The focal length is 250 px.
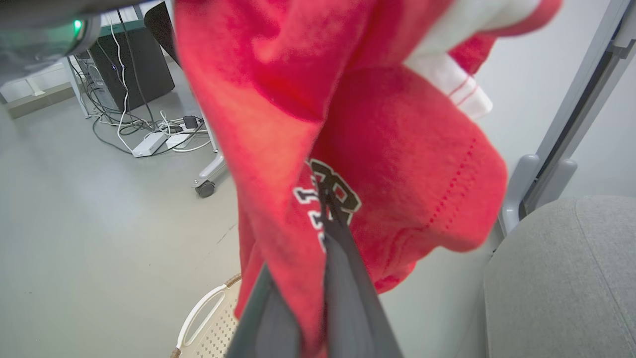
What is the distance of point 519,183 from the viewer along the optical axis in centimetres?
62.0

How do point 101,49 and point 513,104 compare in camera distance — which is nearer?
point 513,104

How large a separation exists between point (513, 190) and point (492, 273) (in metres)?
0.327

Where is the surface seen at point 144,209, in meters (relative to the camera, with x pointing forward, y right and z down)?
(0.848, -0.606, 0.112)

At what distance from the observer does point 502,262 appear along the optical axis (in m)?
0.404

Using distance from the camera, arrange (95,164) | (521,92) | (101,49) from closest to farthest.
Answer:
(521,92) → (95,164) → (101,49)

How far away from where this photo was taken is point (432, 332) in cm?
49.8

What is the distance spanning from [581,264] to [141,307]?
0.818 metres

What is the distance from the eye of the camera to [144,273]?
2.112 feet

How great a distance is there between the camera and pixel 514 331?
310 mm

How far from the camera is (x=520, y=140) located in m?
0.561

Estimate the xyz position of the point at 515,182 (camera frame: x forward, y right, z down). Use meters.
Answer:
(0.623, 0.526, 0.014)

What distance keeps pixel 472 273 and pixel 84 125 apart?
215.9cm

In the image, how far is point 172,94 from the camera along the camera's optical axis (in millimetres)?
1922

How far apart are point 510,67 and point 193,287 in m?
0.886

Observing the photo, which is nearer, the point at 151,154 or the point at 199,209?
the point at 199,209

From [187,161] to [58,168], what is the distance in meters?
0.647

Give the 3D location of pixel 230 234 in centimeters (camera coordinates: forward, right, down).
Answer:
(73.6, -25.9, 17.3)

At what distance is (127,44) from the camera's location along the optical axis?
4.803ft

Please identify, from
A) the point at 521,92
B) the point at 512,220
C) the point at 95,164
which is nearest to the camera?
the point at 521,92

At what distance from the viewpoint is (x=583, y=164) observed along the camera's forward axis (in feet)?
1.774

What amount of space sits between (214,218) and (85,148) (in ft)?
3.438

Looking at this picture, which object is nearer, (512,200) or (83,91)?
(512,200)
